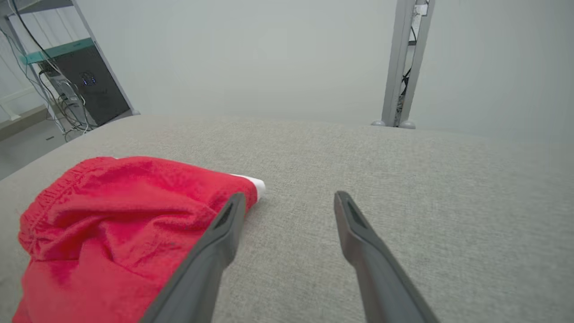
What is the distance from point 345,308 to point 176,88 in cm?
74.2

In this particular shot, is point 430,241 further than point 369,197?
No

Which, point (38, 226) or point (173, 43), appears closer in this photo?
point (38, 226)

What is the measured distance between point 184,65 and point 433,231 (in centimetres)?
68.7

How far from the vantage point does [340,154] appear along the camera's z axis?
25.8 centimetres

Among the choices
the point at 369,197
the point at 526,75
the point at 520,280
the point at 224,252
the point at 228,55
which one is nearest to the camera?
the point at 224,252

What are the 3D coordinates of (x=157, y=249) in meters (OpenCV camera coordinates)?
(-0.084, 0.058, 0.143)

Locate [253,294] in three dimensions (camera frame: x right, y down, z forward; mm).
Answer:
(-21, 88, 143)

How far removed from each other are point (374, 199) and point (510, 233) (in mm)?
98

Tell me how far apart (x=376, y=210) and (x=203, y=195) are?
13.8 cm

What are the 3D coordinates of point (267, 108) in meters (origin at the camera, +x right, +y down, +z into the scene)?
(-0.049, -0.150, 0.622)

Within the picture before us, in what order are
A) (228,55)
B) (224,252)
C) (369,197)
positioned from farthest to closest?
(228,55) → (369,197) → (224,252)

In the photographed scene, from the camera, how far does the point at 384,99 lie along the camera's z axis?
49.3 centimetres

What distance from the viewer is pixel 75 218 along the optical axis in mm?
156

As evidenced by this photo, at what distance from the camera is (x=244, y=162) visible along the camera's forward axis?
27.4cm

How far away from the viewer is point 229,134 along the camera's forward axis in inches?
13.33

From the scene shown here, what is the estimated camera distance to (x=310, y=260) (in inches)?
6.15

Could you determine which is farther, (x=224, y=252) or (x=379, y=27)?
(x=379, y=27)

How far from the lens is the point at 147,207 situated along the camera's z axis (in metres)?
0.154

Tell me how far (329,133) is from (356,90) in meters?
0.249

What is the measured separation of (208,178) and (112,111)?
1503mm

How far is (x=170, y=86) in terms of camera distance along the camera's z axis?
0.693 m

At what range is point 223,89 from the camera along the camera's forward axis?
2.070 feet
